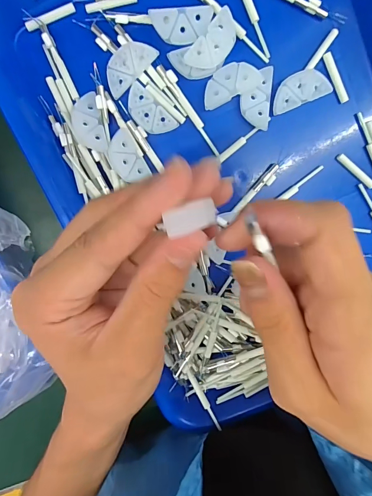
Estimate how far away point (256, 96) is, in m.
0.22
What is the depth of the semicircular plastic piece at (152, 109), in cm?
22.8
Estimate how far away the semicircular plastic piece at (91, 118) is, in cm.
22.7
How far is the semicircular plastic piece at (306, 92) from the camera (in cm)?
22.5
